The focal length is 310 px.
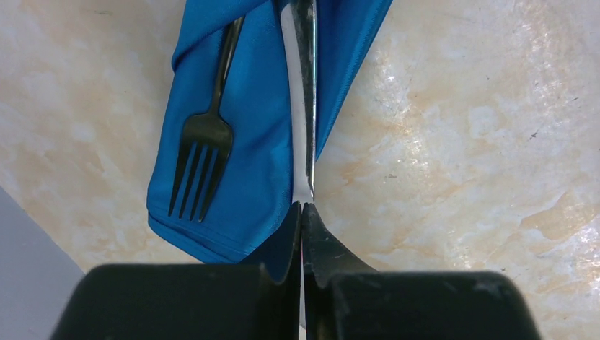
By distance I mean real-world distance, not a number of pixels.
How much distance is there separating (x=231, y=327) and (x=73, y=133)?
0.712 ft

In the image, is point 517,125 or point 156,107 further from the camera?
point 156,107

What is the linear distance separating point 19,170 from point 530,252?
33.9 cm

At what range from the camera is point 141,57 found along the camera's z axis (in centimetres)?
16.9

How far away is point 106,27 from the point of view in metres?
0.165

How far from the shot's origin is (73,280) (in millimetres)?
254

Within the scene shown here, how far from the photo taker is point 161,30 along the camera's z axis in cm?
16.2

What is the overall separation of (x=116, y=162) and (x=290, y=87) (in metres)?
0.126

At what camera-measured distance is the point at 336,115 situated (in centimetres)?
15.7

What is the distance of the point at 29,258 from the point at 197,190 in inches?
7.30

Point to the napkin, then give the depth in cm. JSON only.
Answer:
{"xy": [256, 142], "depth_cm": 17.1}

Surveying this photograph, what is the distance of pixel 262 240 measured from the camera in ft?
0.595

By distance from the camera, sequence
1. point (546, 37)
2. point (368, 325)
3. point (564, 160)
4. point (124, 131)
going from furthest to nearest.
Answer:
point (124, 131) → point (564, 160) → point (546, 37) → point (368, 325)

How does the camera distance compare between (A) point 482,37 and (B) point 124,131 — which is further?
(B) point 124,131

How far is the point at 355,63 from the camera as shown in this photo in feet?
0.475

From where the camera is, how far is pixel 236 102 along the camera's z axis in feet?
0.538

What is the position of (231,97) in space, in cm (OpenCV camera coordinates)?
(-3.6, -3.8, 16.3)

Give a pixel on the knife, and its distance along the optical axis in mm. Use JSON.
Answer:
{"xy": [303, 128], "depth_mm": 161}

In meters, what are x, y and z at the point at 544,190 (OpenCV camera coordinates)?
(0.137, 0.011, 0.171)
